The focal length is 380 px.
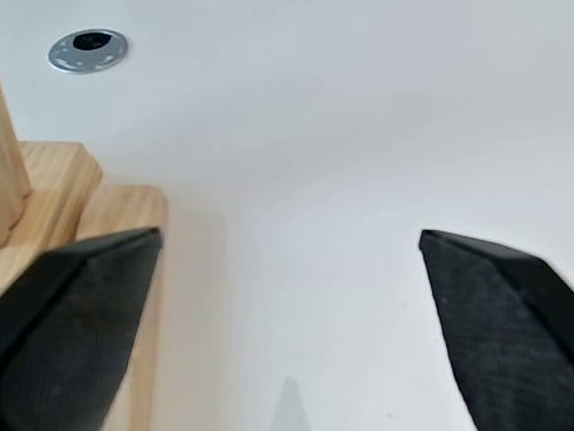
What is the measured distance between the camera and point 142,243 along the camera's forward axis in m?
0.088

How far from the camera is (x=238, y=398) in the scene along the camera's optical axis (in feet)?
0.499

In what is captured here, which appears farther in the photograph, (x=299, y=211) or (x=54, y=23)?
(x=54, y=23)

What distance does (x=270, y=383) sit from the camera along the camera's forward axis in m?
0.156

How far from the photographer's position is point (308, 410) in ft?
0.492

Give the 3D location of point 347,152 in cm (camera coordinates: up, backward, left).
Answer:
(3.9, -23.7, -3.7)

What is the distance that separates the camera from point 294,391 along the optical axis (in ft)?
0.506

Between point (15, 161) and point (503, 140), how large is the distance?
0.265 meters

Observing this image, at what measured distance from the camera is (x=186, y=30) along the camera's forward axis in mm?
320

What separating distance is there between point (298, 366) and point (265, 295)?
0.035 meters

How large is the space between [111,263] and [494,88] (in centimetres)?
28.5

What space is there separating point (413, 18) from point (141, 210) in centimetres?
28.3

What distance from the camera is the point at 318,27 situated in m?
0.323

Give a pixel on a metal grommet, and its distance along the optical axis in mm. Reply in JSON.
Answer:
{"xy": [91, 49], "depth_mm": 295}

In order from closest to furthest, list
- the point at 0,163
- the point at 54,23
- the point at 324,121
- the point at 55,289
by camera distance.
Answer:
the point at 55,289
the point at 0,163
the point at 324,121
the point at 54,23

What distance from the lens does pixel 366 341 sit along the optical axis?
0.167 m

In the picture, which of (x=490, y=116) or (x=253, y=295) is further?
(x=490, y=116)

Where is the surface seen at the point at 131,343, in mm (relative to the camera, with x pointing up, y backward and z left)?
(-29, -85, 35)
